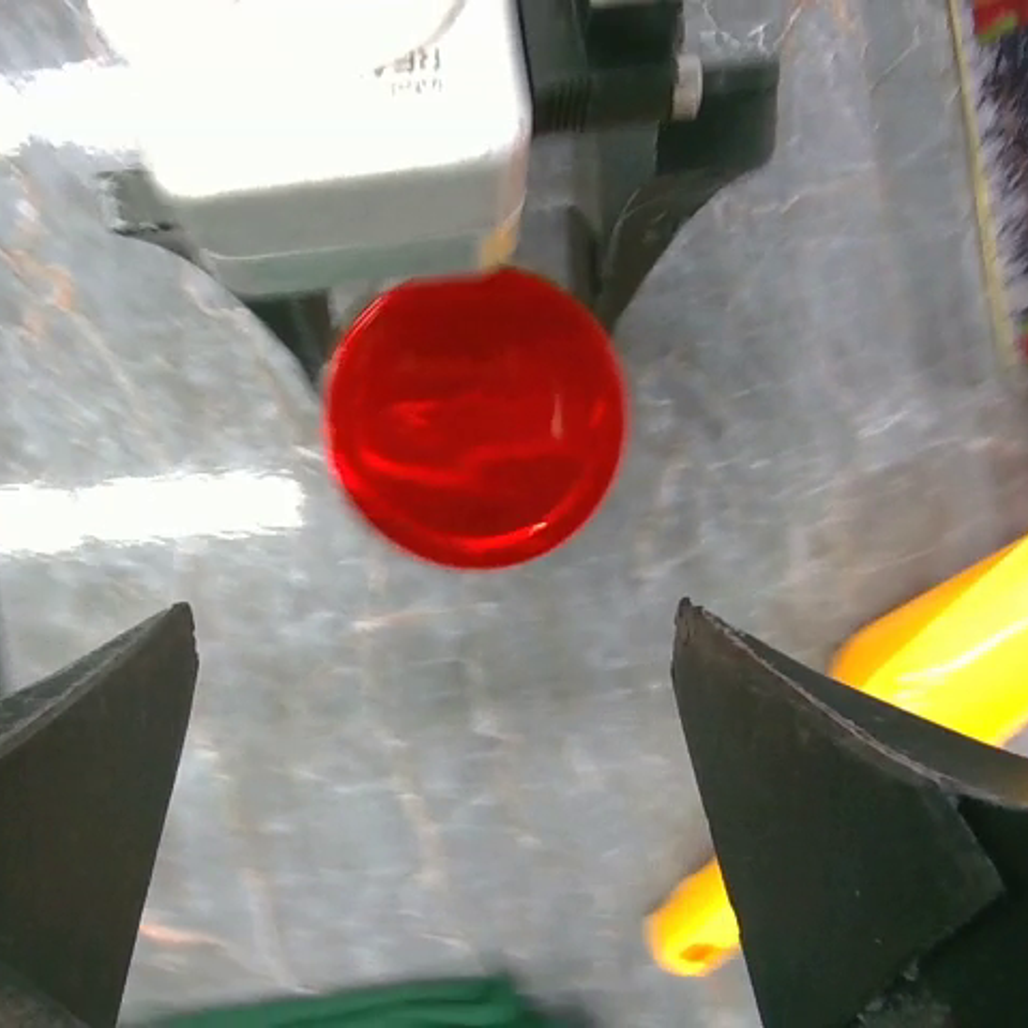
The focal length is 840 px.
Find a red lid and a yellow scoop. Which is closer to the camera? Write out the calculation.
Red lid: pixel (474, 405), depth ≈ 17.1 cm
Yellow scoop: pixel (977, 654), depth ≈ 27.7 cm
Compare the depths: 17.1 < 27.7
Closer to the camera: red lid
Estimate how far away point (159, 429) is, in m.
0.297
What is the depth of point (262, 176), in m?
0.087
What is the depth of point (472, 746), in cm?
32.7
